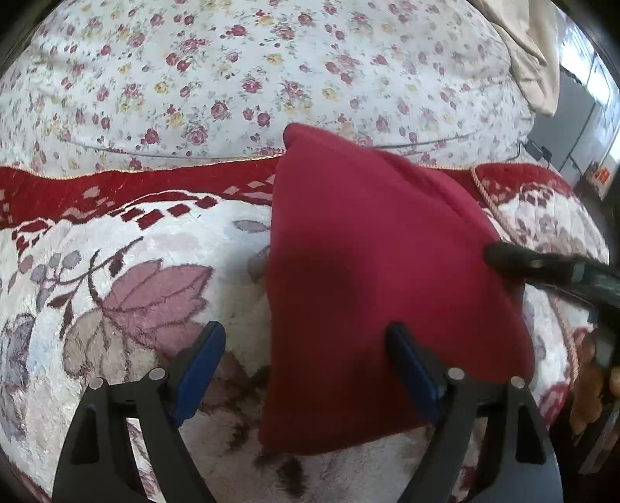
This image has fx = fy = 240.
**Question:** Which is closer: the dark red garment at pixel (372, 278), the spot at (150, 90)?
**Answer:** The dark red garment at pixel (372, 278), by the look of it.

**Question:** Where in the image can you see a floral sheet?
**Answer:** (252, 77)

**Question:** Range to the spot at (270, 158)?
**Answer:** The depth is 32.7 centimetres.

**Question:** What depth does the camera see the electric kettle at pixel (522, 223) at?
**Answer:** I can't find the electric kettle in this picture.

